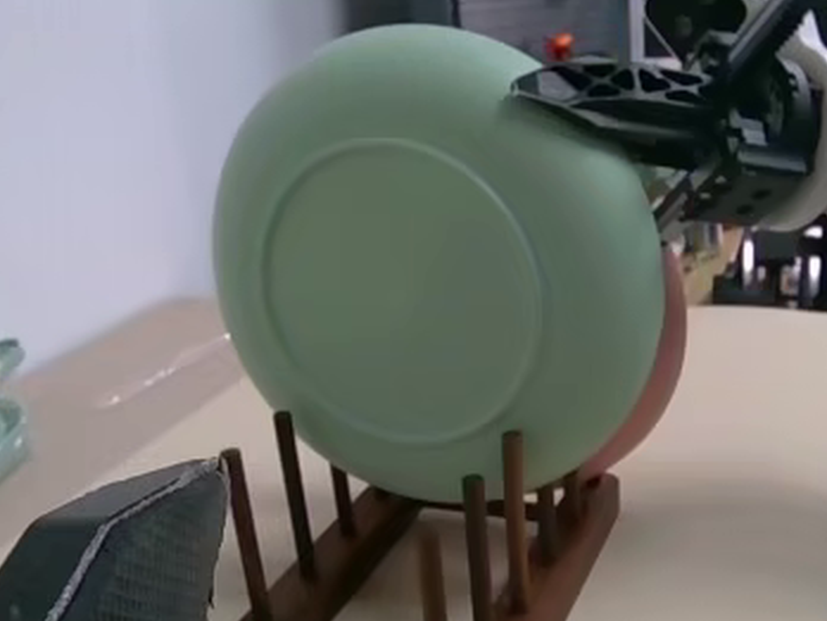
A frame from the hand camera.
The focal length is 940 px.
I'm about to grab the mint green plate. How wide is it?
Something like 17.6 cm.
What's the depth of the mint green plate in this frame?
I'd say 33.0 cm.
